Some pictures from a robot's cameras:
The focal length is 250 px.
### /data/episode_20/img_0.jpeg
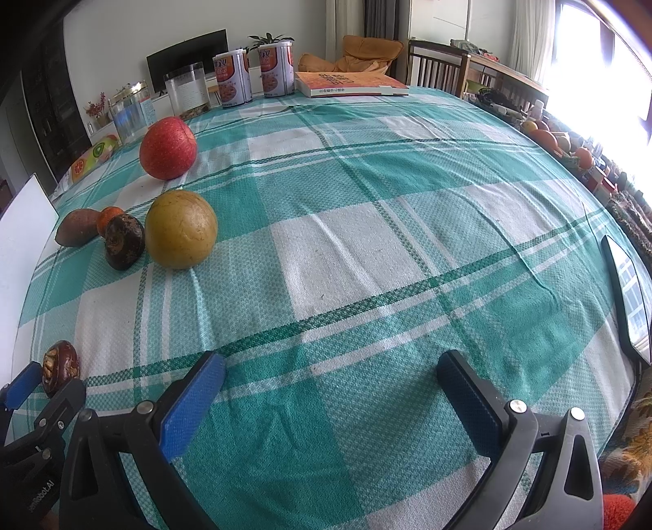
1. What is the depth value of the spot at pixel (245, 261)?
0.146 m
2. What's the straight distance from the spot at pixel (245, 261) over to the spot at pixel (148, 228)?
0.065 m
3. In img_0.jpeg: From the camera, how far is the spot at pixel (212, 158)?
0.233 m
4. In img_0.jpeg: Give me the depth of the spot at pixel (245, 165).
0.214 m
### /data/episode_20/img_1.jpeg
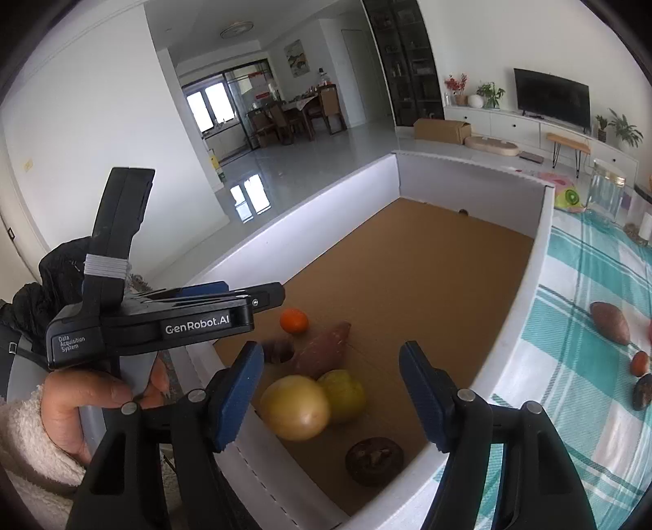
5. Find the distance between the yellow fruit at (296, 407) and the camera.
0.158 m
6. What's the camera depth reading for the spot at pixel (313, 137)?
3.707 m
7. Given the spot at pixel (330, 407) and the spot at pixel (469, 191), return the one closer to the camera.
the spot at pixel (330, 407)
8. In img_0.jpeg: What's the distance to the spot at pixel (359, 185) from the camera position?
0.192 m
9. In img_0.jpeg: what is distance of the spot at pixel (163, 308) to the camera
0.126 m
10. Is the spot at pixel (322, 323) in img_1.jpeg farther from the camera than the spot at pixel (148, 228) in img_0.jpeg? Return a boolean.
true
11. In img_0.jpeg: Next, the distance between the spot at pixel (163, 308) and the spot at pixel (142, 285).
0.032 m
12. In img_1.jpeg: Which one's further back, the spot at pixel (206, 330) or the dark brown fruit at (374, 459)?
the dark brown fruit at (374, 459)
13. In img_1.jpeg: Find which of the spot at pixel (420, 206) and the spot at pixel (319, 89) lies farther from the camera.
the spot at pixel (319, 89)
